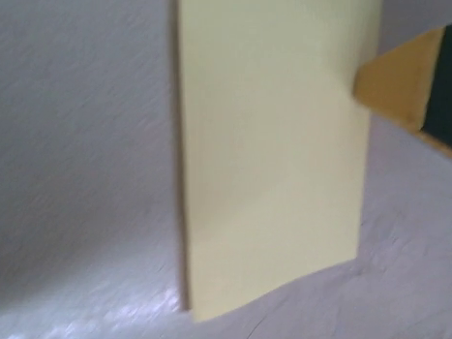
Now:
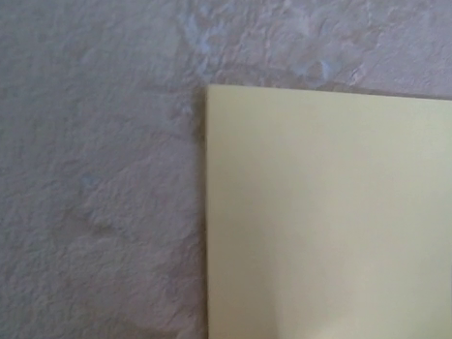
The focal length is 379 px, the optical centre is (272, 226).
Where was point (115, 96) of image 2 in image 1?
out of view
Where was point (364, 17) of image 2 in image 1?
out of view
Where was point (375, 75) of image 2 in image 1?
out of view
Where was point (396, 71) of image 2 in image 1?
out of view
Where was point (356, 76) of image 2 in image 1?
out of view
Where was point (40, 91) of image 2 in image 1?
out of view
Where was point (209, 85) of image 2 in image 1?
out of view
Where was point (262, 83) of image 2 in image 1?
out of view
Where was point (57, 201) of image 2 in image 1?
out of view
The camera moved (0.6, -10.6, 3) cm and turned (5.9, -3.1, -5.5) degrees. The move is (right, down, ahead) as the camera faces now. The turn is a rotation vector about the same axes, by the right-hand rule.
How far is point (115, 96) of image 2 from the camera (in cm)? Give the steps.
In image 1: out of view, so can't triangulate
Estimated depth ≈ 6.0 cm
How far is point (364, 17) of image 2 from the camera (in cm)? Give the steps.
In image 1: out of view, so can't triangulate
Estimated depth ≈ 8.7 cm
